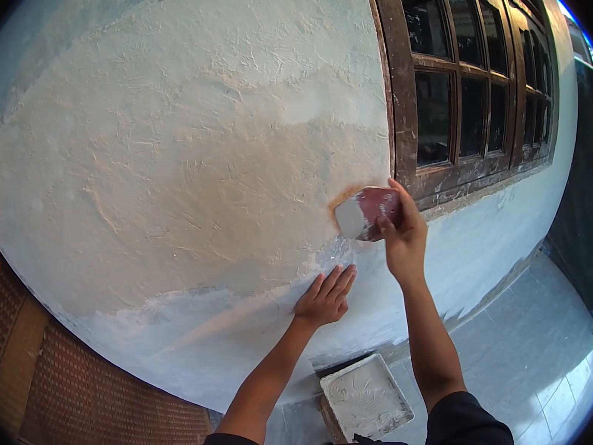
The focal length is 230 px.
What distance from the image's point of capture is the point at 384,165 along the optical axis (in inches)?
12.92

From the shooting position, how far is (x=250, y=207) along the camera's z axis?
1.028 feet

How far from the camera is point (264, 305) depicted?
44.2cm

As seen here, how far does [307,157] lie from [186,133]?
0.520 ft

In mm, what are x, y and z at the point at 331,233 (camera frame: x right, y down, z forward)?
(58, 18, 375)

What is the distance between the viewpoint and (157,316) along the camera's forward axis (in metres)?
0.397

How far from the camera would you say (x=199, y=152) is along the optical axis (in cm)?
25.2

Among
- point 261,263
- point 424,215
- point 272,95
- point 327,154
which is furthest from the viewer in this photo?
point 424,215

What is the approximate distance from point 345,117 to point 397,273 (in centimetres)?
22.3

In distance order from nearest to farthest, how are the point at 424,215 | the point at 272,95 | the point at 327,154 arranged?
the point at 272,95 < the point at 327,154 < the point at 424,215

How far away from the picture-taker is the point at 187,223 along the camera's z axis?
0.301 m

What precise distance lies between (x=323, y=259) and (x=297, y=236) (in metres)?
0.078

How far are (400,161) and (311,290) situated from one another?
297mm

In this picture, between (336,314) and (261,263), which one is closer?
(261,263)

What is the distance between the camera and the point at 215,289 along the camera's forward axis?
0.388m

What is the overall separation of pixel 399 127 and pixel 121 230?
0.478 metres

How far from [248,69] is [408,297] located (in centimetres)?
36.8

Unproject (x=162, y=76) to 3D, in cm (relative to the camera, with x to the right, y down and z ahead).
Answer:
(-15.1, -16.8, 18.5)

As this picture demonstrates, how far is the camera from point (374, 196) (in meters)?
0.303

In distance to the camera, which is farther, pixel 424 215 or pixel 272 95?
pixel 424 215

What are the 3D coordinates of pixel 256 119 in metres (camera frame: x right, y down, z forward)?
(-0.047, -0.123, 0.250)

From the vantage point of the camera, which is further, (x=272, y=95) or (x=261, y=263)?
(x=261, y=263)

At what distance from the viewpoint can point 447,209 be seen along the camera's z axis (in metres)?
0.441
